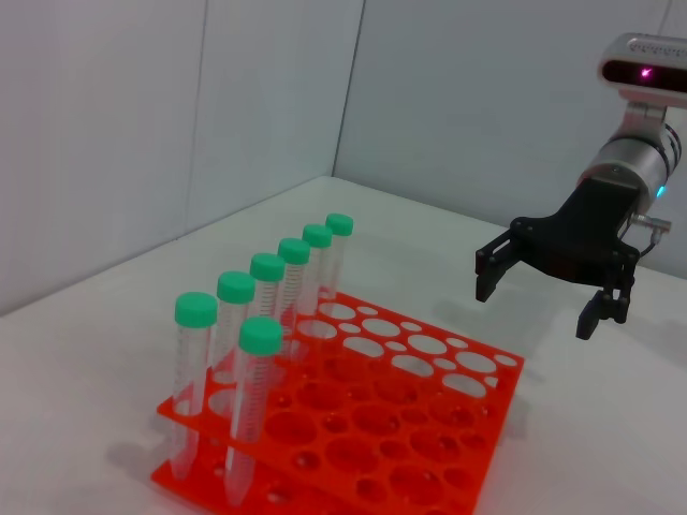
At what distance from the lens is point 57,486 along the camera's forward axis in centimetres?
35.8

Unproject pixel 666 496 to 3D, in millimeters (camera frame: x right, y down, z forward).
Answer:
(226, 162, 452)

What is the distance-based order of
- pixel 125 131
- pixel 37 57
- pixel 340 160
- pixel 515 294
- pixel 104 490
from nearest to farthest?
pixel 104 490
pixel 37 57
pixel 125 131
pixel 515 294
pixel 340 160

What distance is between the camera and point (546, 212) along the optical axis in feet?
2.981

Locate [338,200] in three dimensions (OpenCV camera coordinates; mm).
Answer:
(3, -83, 894)

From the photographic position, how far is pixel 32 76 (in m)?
0.453

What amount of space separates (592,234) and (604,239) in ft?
0.033

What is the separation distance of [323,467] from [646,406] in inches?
13.75

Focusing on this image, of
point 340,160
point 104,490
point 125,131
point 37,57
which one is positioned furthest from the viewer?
point 340,160

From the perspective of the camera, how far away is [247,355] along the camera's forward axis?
315 millimetres

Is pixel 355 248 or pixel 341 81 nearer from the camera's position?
pixel 355 248

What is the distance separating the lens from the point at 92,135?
0.523 metres

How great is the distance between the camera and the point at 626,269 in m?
0.452

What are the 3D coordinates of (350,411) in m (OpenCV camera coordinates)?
(0.008, 0.087, 0.376)

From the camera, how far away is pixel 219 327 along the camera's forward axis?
36.4 cm

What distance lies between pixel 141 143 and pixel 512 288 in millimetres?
422

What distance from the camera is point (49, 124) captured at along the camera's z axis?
48.1 centimetres

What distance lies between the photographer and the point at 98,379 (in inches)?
17.64

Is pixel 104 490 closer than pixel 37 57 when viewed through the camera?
Yes

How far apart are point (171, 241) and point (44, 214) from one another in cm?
17.1

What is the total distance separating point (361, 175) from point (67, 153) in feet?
1.775

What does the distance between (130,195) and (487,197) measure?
1.725 feet

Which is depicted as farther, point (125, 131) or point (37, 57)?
point (125, 131)
